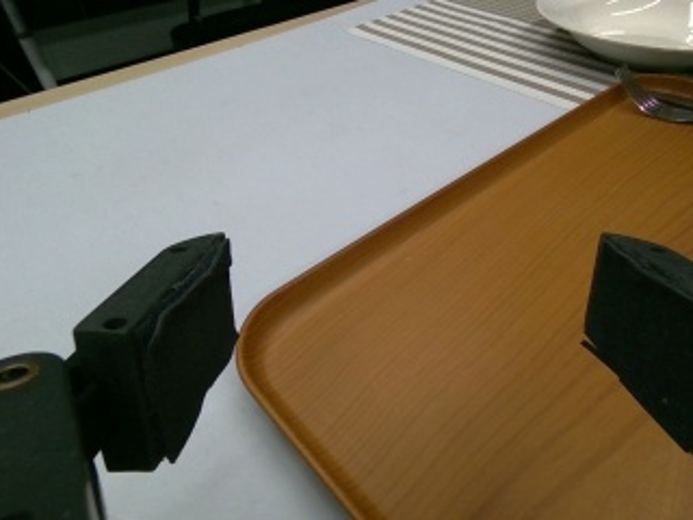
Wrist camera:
(1) How far is the spot at (x=678, y=267) from the spot at (x=276, y=475)?
Options: 13.8 cm | 19.8 cm | 9.6 cm
Solution: 13.8 cm
(2) I'm checking: the spot at (x=678, y=267) further than 3.8 cm from the camera?
Options: Yes | No
Solution: Yes
(3) Would the spot at (x=453, y=35) be farther from the viewpoint than the spot at (x=254, y=375)?
Options: No | Yes
Solution: Yes
